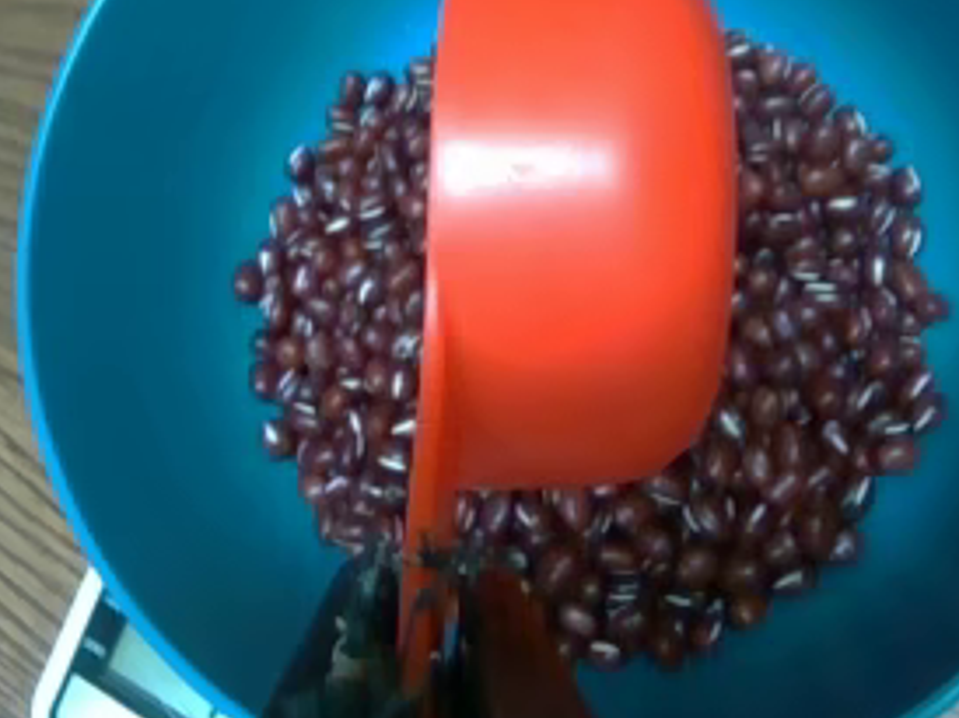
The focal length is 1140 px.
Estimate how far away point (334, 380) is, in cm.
21.1
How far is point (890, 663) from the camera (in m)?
0.148
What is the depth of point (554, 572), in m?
0.189
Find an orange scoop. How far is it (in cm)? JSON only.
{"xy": [586, 138], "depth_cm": 10.2}
